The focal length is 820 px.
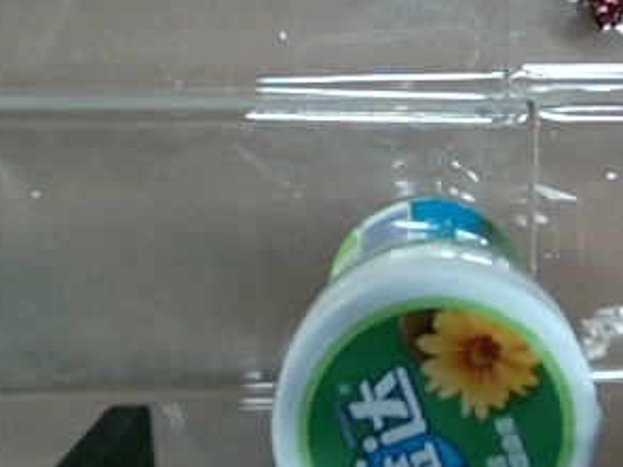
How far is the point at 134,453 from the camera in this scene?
143mm

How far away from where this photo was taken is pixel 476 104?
11.36 inches

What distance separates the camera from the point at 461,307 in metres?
0.13

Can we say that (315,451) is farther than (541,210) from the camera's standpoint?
No

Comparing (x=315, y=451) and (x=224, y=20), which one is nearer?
(x=315, y=451)

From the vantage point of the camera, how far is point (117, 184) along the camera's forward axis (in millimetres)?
310

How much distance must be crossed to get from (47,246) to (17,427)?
6.8 centimetres

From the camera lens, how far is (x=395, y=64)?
290 millimetres

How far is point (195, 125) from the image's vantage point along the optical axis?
30.2 centimetres

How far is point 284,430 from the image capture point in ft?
0.46

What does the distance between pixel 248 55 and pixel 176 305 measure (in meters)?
0.10

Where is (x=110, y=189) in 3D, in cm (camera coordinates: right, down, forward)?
(-7.1, -1.7, 31.0)

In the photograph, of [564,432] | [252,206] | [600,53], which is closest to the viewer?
[564,432]

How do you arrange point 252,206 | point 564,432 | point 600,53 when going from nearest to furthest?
point 564,432, point 600,53, point 252,206

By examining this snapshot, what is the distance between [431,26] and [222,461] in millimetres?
178

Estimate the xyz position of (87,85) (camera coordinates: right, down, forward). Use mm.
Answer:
(-79, -54, 305)

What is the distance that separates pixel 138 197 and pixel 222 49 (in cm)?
6.2

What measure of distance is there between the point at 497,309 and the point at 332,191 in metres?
0.17

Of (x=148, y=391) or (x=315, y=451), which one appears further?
(x=148, y=391)

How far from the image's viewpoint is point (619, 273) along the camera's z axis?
0.29 meters

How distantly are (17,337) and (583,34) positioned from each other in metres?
0.23

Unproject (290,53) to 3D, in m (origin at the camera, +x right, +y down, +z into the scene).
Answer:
(-0.007, -0.065, 0.294)

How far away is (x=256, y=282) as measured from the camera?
12.20 inches
